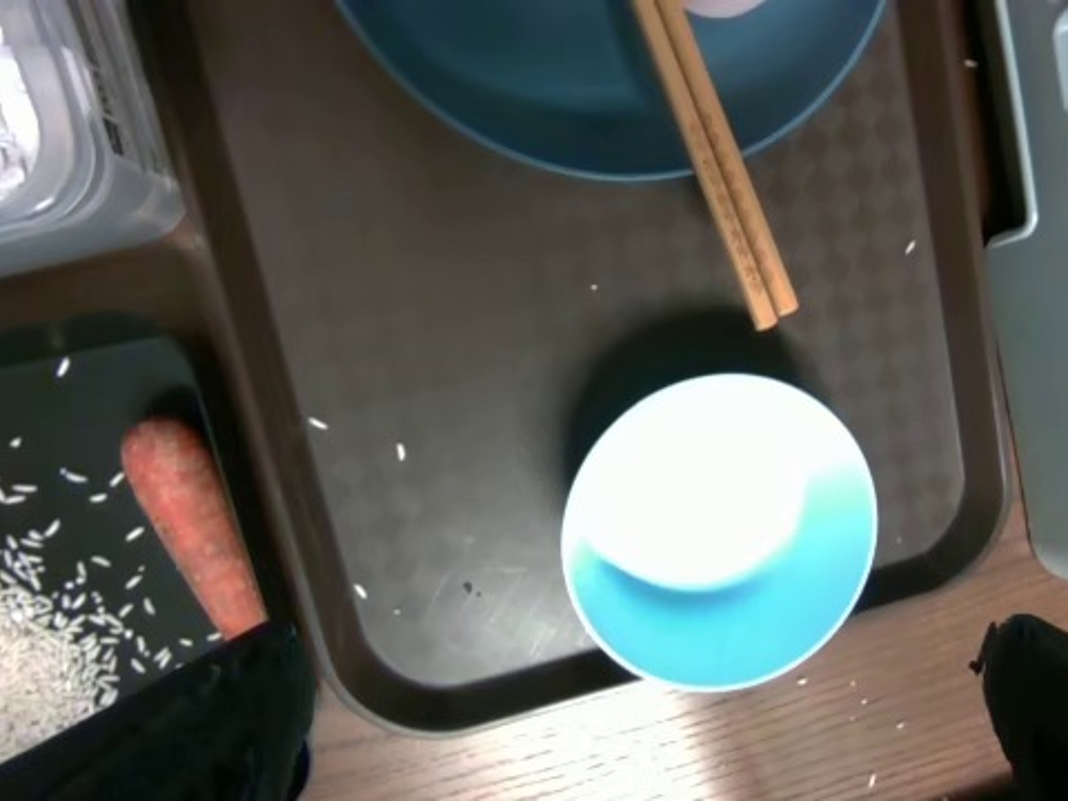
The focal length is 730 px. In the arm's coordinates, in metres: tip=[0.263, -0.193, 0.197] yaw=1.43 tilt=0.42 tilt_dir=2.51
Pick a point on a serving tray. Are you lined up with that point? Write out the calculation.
Serving tray: pixel (481, 401)
Spot straight below the gripper: (535, 439)
Error right in the picture ≈ -0.021 m
Error up in the picture ≈ 0.016 m
Picture right, in the arm's axes = (cos(yaw), sin(yaw)) = (cos(1.43), sin(1.43)) = (0.140, 0.990)
Picture up, in the arm's axes = (-sin(yaw), cos(yaw)) = (-0.990, 0.140)
Move = error right · picture right + error up · picture up = -0.021 · (0.140, 0.990) + 0.016 · (-0.990, 0.140) = (-0.019, -0.019) m
New position = tip + move = (0.263, -0.193) + (-0.019, -0.019) = (0.244, -0.212) m
Distance to move = √((-0.019)² + (-0.019)²) = 0.027 m
Lined up (within 0.02 m)? 0.027 ≥ 0.02, so no
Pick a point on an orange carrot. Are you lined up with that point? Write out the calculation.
Orange carrot: pixel (190, 523)
Spot straight below the gripper: (535, 439)
Error right in the picture ≈ -0.121 m
Error up in the picture ≈ -0.025 m
Picture right, in the arm's axes = (cos(yaw), sin(yaw)) = (cos(1.43), sin(1.43)) = (0.140, 0.990)
Picture up, in the arm's axes = (-sin(yaw), cos(yaw)) = (-0.990, 0.140)
Move = error right · picture right + error up · picture up = -0.121 · (0.140, 0.990) + (-0.025) · (-0.990, 0.140) = (0.008, -0.123) m
New position = tip + move = (0.263, -0.193) + (0.008, -0.123) = (0.271, -0.316) m
Distance to move = √(0.008² + (-0.123)²) = 0.123 m
Lined up (within 0.02 m)? 0.123 ≥ 0.02, so no
